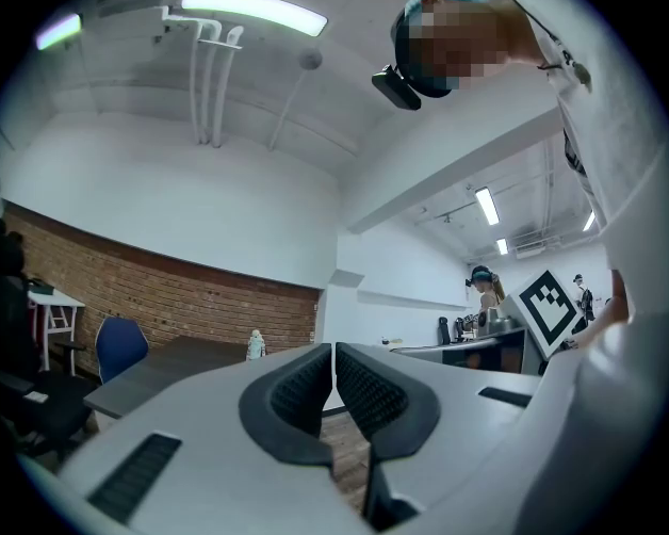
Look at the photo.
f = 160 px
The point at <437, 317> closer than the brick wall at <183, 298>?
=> No
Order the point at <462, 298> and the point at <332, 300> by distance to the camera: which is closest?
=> The point at <332, 300>
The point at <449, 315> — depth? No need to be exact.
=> 4.0 m
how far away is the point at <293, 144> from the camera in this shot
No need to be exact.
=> 1.9 m
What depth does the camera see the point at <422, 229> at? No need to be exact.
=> 3.7 m
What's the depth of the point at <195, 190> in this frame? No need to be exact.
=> 1.3 m
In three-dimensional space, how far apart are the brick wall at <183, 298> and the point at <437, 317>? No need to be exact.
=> 4.8 m
